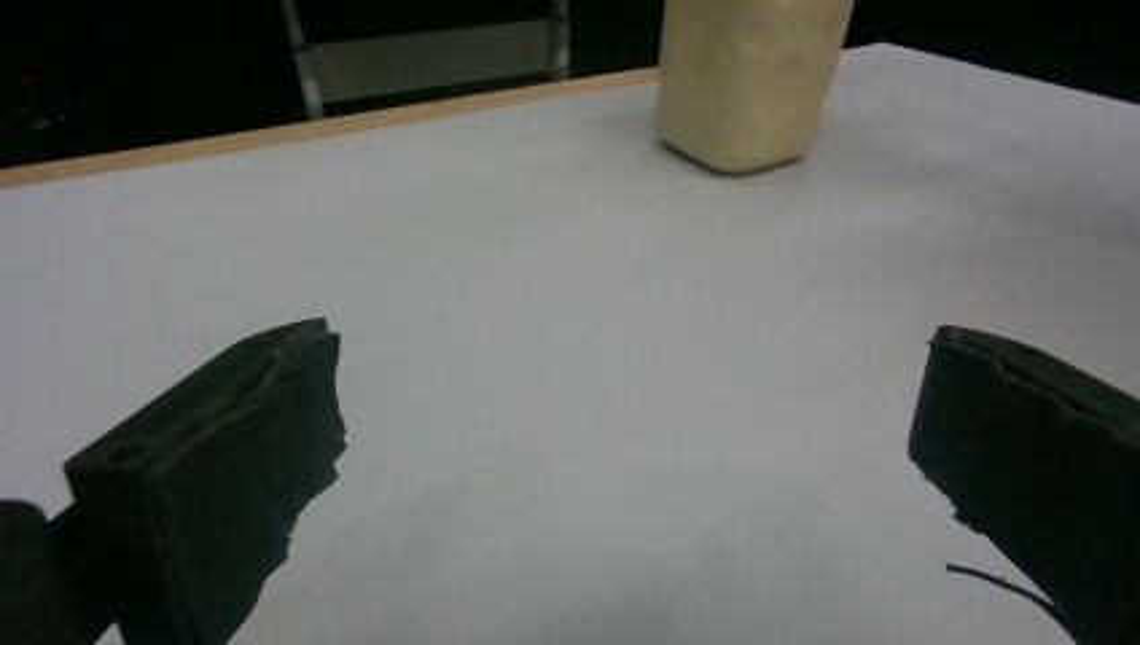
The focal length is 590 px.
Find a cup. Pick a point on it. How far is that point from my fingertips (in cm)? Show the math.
Where the fingertips would meet: at (619, 362), depth ~ 11.4 cm
Cup: at (746, 81), depth ~ 31.0 cm
Ahead = object depth - fingertip depth = 31.0 - 11.4 = 19.6 cm
Right of the fingertips ~ 8.4 cm
Down from the fingertips ~ -13.6 cm
Distance = sqrt(ahead**2 + right**2 + down**2) = sqrt(19.6**2 + 8.4**2 + (-13.6)**2) = 25.3 cm
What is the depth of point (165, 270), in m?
0.263
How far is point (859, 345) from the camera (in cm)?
22.9
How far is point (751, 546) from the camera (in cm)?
16.1
